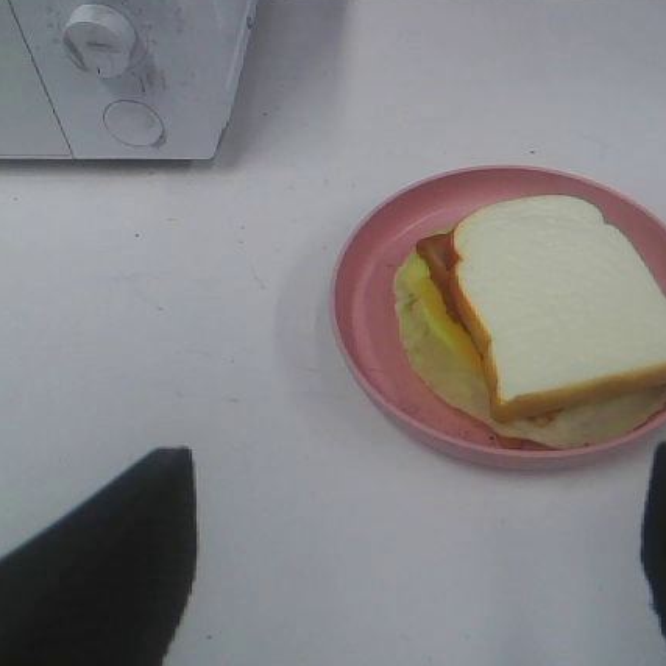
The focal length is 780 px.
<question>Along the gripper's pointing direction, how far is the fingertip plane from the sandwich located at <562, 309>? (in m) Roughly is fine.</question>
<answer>About 0.26 metres.</answer>
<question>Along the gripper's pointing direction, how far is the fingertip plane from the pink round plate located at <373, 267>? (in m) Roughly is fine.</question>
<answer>About 0.34 metres.</answer>
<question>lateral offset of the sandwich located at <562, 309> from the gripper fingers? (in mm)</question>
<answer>About 77 millimetres to the right, I think.</answer>
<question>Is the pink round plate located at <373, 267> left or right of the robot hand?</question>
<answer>Easy: left.</answer>
